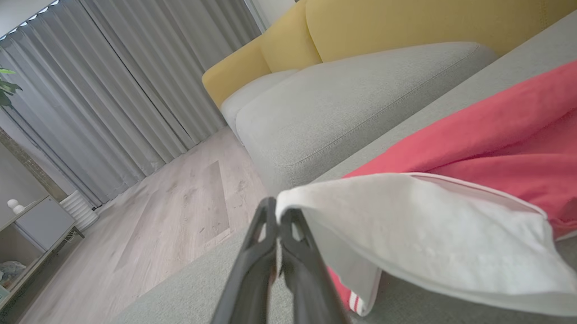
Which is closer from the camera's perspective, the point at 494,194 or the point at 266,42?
the point at 494,194

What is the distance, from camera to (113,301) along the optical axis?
1.120 m

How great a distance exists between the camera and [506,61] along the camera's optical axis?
1.238 ft

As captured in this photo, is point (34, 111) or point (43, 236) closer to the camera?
point (43, 236)

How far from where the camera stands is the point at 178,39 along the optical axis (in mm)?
3176

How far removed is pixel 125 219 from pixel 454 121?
251.3cm

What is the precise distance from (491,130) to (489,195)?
0.061 m

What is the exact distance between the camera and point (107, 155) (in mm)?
3222

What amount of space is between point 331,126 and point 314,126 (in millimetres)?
42

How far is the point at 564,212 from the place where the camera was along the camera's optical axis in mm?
141

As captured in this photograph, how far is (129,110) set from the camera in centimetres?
319.0

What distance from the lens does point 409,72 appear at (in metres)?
0.610

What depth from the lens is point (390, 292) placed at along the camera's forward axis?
0.546 ft

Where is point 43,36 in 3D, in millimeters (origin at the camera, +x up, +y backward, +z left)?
(1343, -2799, 2589)

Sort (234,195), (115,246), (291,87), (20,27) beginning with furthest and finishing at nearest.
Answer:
1. (20,27)
2. (115,246)
3. (234,195)
4. (291,87)

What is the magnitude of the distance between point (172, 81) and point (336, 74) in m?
2.902

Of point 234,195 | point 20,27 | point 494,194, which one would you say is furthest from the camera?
point 20,27

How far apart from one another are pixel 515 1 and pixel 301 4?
3.727ft

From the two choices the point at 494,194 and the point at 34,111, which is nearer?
the point at 494,194

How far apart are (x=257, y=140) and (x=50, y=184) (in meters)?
2.881

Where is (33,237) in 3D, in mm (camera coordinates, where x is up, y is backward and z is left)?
(-560, -1870, 1900)

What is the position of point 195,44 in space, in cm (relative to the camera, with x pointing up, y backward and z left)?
(137.0, -323.6, 108.1)

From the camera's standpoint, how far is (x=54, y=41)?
2.837 meters
